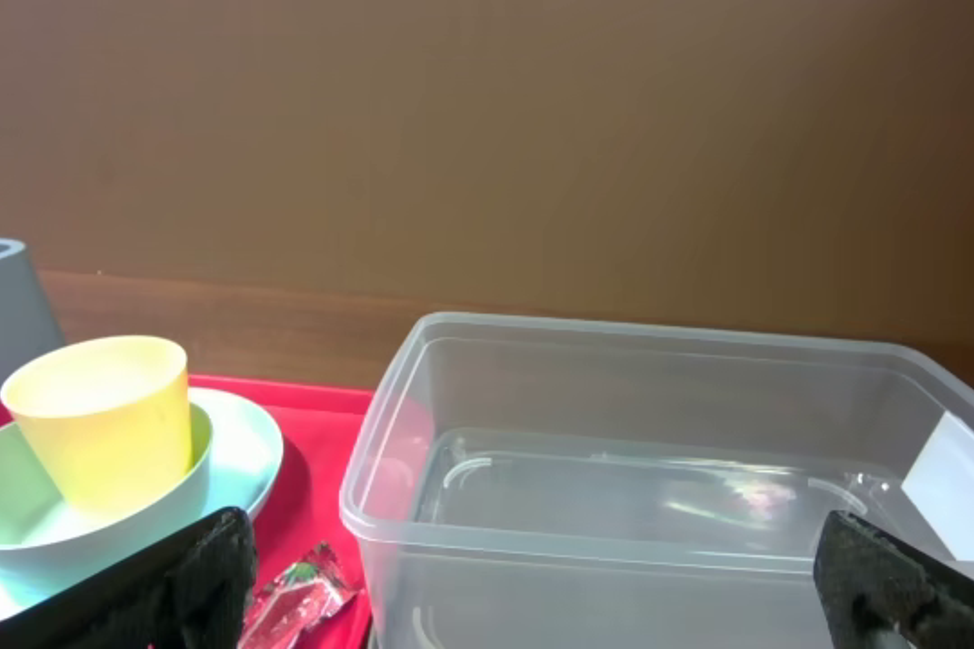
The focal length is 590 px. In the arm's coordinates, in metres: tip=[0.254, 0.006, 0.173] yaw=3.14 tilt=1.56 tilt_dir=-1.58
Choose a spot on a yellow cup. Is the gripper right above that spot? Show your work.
Yellow cup: pixel (85, 388)
Going straight down, the gripper lands: below the picture
Offset right in the picture ≈ -0.228 m
Offset up in the picture ≈ 0.187 m
Picture right, in the arm's axes = (cos(yaw), sin(yaw)) = (cos(3.14), sin(3.14)) = (-1.000, 0.002)
Picture up, in the arm's axes = (-sin(yaw), cos(yaw)) = (-0.002, -1.000)
Move = offset right × picture right + offset up × picture up = -0.228 × (-1.000, 0.002) + 0.187 × (-0.002, -1.000) = (0.228, -0.187) m
Target = tip + move = (0.254, 0.006) + (0.228, -0.187) = (0.482, -0.181) m
Distance to move = √(0.228² + (-0.187)²) = 0.295 m
Lined up (within 0.02 m)? 0.295 ≥ 0.02, so no
